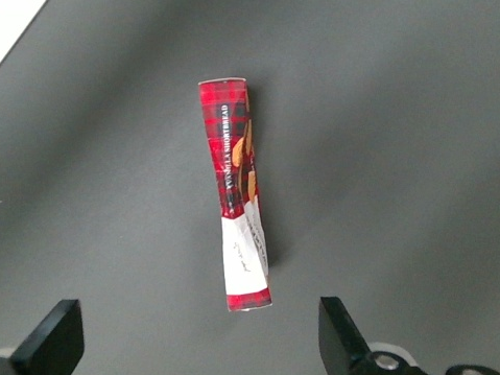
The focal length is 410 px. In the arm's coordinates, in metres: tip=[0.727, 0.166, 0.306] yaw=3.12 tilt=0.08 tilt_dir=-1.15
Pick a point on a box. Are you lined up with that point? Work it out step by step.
Box: at (237, 194)
Where the gripper would land: (220, 209)
Error right in the picture ≈ 0.016 m
Error up in the picture ≈ 0.014 m
Picture right, in the arm's axes = (cos(yaw), sin(yaw)) = (cos(3.12), sin(3.12)) = (-1.000, 0.022)
Picture up, in the arm's axes = (-sin(yaw), cos(yaw)) = (-0.022, -1.000)
Move = error right × picture right + error up × picture up = 0.016 × (-1.000, 0.022) + 0.014 × (-0.022, -1.000) = (-0.016, -0.014) m
New position = tip + move = (0.727, 0.166) + (-0.016, -0.014) = (0.711, 0.152) m
Length of the move = √((-0.016)² + (-0.014)²) = 0.021 m
Lined up (within 0.02 m)? 0.021 ≥ 0.02, so no
